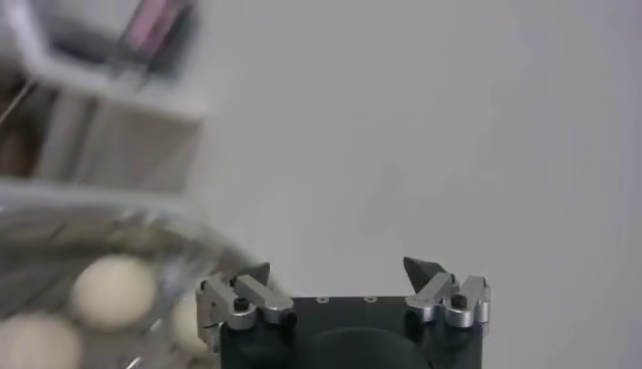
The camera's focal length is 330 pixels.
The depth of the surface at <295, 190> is 67 cm.
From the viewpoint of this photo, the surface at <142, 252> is 39 cm away.
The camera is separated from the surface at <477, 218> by 45 cm.
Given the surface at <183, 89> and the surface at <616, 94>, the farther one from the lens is the surface at <183, 89>.
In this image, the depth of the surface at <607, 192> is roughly 35 cm.
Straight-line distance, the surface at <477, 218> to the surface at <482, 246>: 4 cm.
